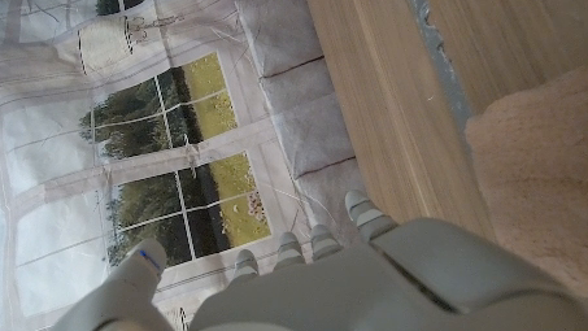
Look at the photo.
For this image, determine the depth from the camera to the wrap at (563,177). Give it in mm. Estimated at 126 mm.
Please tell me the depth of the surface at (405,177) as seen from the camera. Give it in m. 0.360 m.
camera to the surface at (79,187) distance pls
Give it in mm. About 427 mm.
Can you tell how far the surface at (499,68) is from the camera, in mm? It's roughly 205 mm from the lens.
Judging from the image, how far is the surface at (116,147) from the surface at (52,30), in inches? Around 13.7 in.
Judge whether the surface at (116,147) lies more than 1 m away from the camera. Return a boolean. false
